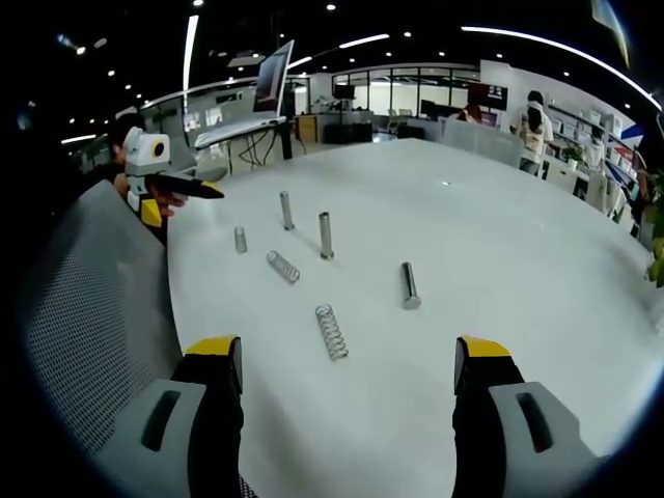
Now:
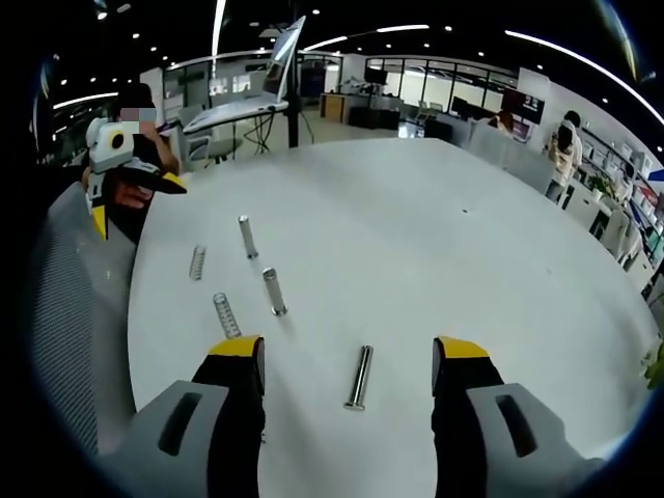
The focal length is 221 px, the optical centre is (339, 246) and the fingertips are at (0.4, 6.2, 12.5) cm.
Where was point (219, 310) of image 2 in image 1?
[275, 266]
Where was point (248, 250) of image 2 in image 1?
[285, 223]
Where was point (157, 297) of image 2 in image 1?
[205, 272]
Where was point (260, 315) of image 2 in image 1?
[311, 264]
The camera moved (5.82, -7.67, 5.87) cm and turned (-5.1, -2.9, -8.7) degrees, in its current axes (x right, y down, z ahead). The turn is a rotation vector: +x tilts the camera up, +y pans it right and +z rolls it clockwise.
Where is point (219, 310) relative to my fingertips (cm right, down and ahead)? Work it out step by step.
In image 1: (275, 266)
Lens distortion: too large to triangulate
Depth by eye ≈ 19.9 cm
Right of the camera ≈ -12.6 cm
Down from the camera ≈ 6.7 cm
From the fingertips = (right, down, depth) − fingertips = (-12.6, 6.7, 19.9) − (0.4, 6.2, 12.5) = (-13.0, 0.5, 7.4) cm
Would the fingertips close on that exact spot? no
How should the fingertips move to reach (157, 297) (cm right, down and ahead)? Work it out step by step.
In image 1: (205, 272)
Lens distortion: too large to triangulate
Depth by eye ≈ 19.8 cm
Right of the camera ≈ -22.7 cm
Down from the camera ≈ 6.3 cm
From the fingertips = (right, down, depth) − fingertips = (-22.7, 6.3, 19.8) − (0.4, 6.2, 12.5) = (-23.1, 0.1, 7.3) cm
Would the fingertips close on that exact spot? no
